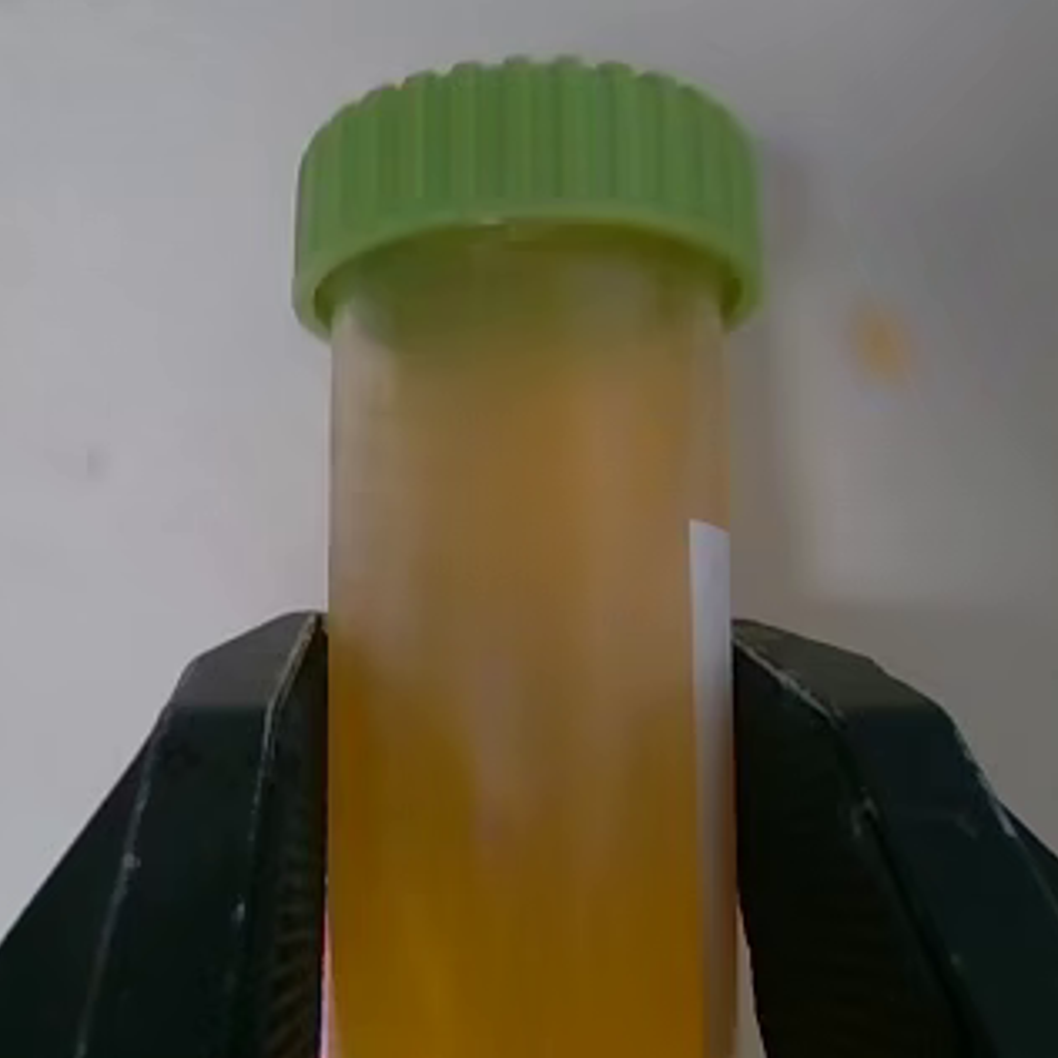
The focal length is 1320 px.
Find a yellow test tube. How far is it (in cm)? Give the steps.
Pixel: (523, 236)
Endpoints: (329, 718), (728, 718)
Size in pixels = 728 - 329 = 399 px
Physical size: about 2.6 cm
Depth = focal length * physical size / size in pixels = 1320 * 2.6 / 399 = 8.6 cm
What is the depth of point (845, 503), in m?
0.117
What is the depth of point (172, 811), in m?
0.071
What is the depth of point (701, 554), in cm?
8.8
